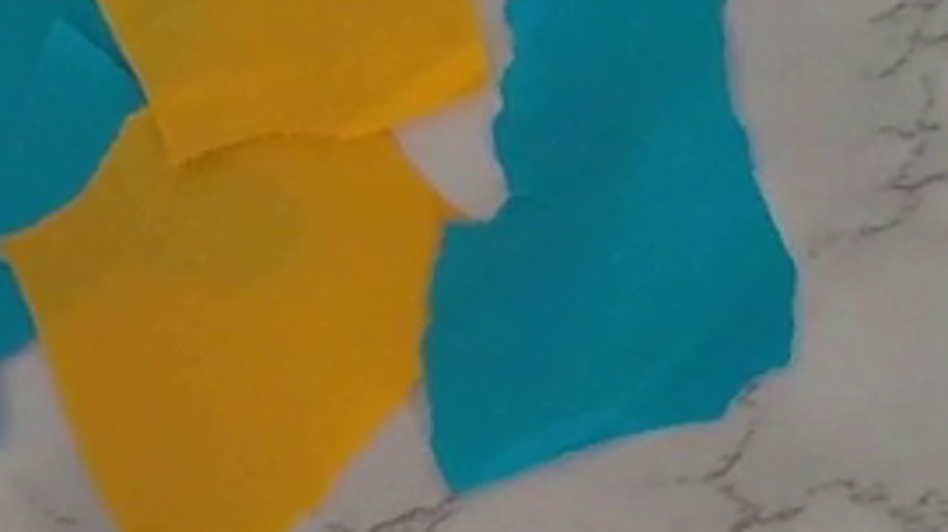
Input: Tell me the distance between the camera and the paper scraps at pixel column 236, row 306. Report lengths in cm. A rough figure will do.
Output: 19 cm
Input: the paper scraps at pixel column 236, row 306, width
Report lengths in cm. A rough figure will do.
Output: 6 cm
